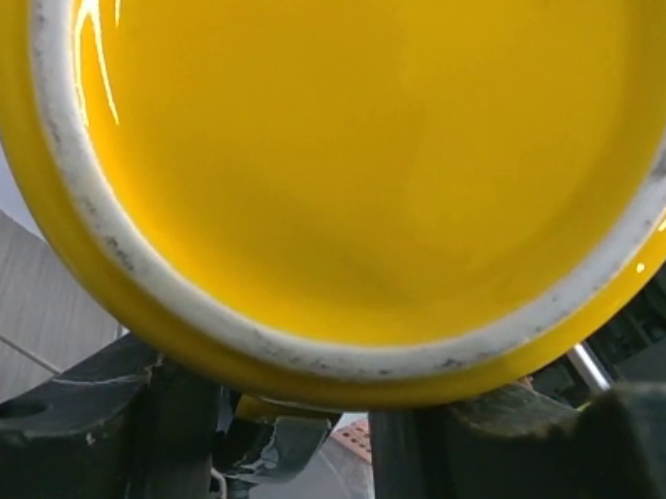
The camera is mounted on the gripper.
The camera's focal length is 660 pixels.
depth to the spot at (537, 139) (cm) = 7.6
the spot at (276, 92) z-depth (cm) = 7.5
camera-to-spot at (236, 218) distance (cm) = 7.6
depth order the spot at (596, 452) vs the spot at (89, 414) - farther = spot at (89, 414)
